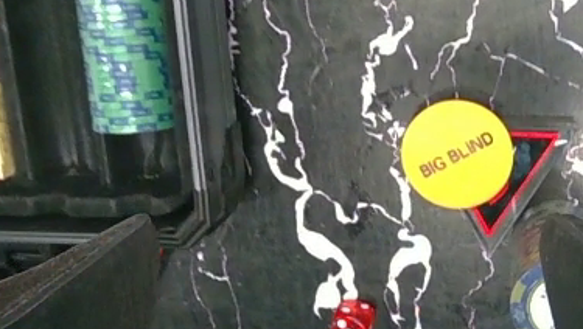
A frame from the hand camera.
* **camera depth of the loose die @ (353,323):** 326 mm
* **range to the surface at (317,103):** 313 mm
* **depth of the red-edged triangle @ (524,166):** 284 mm
* **est. distance the surface at (97,320) to the surface at (392,289):** 227 mm
* **the surface at (392,289) camera distance:** 325 mm
* **camera range to the surface at (529,157):** 283 mm
* **depth diff the surface at (375,259) - the surface at (97,320):** 207 mm
* **the surface at (324,73) depth:** 308 mm
